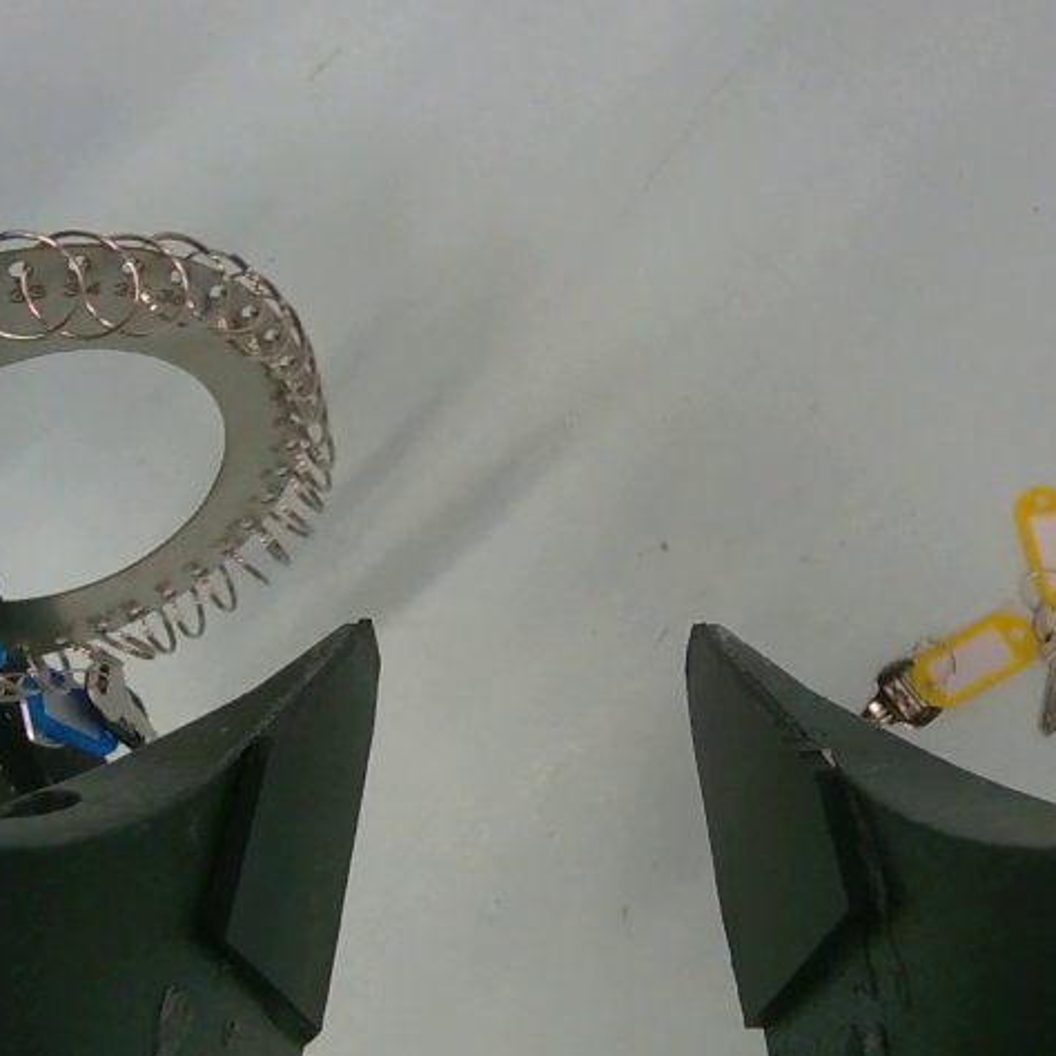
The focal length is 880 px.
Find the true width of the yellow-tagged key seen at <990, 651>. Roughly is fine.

2 centimetres

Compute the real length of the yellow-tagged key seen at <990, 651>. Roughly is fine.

5 centimetres

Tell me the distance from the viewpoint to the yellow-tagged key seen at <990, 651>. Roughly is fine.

33 centimetres

